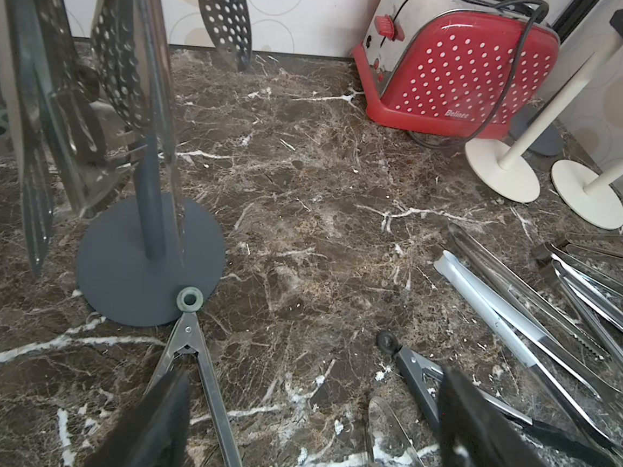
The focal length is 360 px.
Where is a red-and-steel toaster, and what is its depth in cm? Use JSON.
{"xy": [433, 52], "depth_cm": 48.9}
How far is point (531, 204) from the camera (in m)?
0.59
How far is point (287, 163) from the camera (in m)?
0.49
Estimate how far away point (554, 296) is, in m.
0.49
